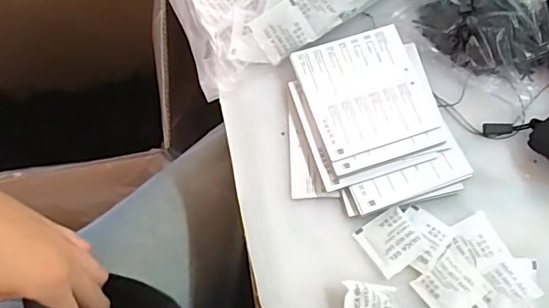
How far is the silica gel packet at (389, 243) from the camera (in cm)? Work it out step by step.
Opposite edges: (373, 218), (410, 265)
True span: about 4.4 cm
Span in the image = sqrt((410 - 373)^2 + (265 - 218)^2) = 60 px
Focal length: about 520 px
Distance from the camera = focal length * true span / span in the image = 520 * 4.4 / 60 = 38.1 cm
